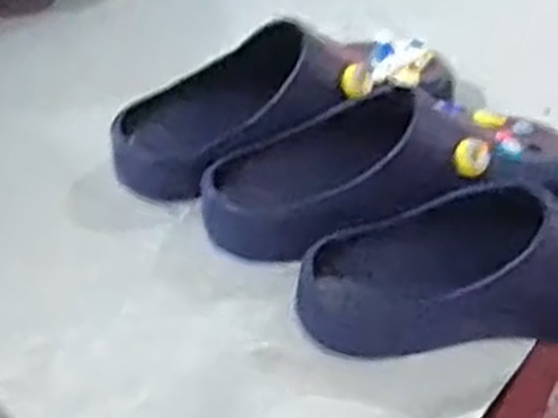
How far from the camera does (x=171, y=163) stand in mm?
683

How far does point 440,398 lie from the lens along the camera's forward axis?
54.0 centimetres

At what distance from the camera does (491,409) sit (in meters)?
0.551

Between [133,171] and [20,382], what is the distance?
0.589ft

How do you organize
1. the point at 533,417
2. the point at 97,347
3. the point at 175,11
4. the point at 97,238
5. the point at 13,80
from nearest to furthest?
the point at 533,417 < the point at 97,347 < the point at 97,238 < the point at 13,80 < the point at 175,11

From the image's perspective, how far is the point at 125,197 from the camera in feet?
2.242

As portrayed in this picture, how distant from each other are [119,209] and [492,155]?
26.0cm

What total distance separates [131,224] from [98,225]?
22 mm

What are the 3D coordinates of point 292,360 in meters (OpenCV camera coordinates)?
(0.008, 0.091, 0.572)

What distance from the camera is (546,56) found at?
0.905 m

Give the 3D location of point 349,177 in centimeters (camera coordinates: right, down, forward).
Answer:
(4.6, -2.0, 62.7)

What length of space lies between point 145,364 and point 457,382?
187 millimetres

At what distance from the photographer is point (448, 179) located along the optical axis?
0.624 meters

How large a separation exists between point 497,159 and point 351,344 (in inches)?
6.71

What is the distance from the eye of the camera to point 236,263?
63.9 centimetres

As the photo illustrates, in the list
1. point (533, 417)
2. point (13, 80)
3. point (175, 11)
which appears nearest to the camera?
point (533, 417)

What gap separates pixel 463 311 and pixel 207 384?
6.20 inches

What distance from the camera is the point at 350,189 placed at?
623mm

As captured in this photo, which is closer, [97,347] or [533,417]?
[533,417]

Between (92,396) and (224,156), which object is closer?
(92,396)

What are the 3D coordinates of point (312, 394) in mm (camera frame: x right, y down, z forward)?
(19, 106, 545)

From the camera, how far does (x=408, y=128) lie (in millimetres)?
617

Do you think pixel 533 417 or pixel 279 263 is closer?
pixel 533 417
